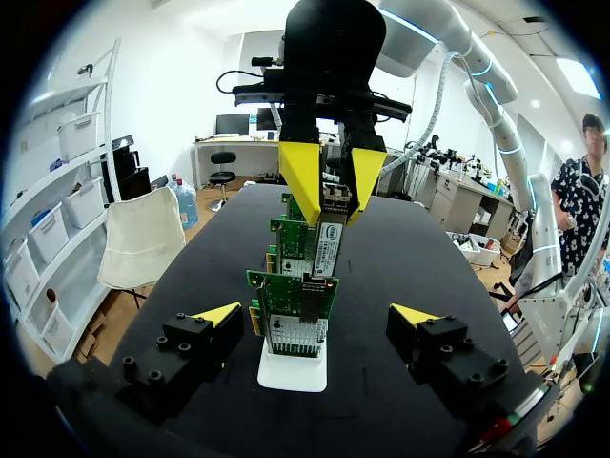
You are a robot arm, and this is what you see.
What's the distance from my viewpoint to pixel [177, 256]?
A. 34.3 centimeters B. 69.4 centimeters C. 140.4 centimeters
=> A. 34.3 centimeters
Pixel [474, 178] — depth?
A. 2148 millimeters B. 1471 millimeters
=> A. 2148 millimeters
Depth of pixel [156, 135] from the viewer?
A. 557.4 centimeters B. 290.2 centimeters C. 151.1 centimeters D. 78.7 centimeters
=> C. 151.1 centimeters
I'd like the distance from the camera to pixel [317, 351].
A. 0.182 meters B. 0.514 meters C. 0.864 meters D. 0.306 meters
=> A. 0.182 meters
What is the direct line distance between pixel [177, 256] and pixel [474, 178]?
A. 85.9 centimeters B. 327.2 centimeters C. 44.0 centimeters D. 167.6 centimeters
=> B. 327.2 centimeters
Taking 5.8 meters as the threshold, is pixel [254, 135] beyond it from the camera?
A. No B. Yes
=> A. No
